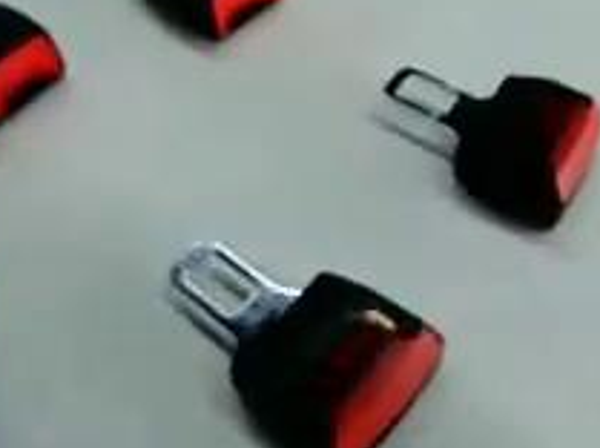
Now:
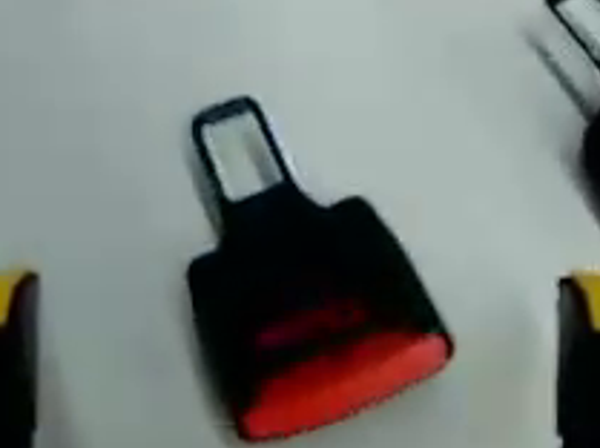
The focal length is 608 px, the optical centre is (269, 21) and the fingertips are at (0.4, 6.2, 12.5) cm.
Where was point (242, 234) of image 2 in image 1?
[252, 333]
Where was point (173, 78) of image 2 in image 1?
[129, 250]
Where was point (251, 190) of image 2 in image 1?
[240, 307]
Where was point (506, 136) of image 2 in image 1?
[394, 193]
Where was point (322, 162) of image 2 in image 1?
[278, 264]
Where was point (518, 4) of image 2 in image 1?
[365, 101]
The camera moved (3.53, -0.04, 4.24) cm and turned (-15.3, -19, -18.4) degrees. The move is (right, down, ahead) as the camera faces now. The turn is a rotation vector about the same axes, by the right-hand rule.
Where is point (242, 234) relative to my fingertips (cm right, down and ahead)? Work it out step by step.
Match in image 1: (252, 333)
Lens distortion: too large to triangulate
Depth by eye: about 13.1 cm
Right of the camera: about -0.6 cm
Down from the camera: about 4.8 cm
From the fingertips = (right, down, depth) - fingertips = (-0.6, 4.8, 13.1) - (0.4, 6.2, 12.5) = (-1.0, -1.4, 0.6) cm
Between the fingers? maybe
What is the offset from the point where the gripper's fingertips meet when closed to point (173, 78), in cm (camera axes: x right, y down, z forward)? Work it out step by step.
Match in image 1: (129, 250)
Lens distortion: too large to triangulate
Depth by eye: about 18.5 cm
Right of the camera = (x - centre x) * depth / focal length = (173 - 269) * 18.5 / 608 = -2.9 cm
Down from the camera = (y - centre y) * depth / focal length = (78 - 21) * 18.5 / 608 = 1.7 cm
From the fingertips = (right, down, depth) - fingertips = (-2.9, 1.7, 18.5) - (0.4, 6.2, 12.5) = (-3.3, -4.5, 6.0) cm
Between the fingers? no
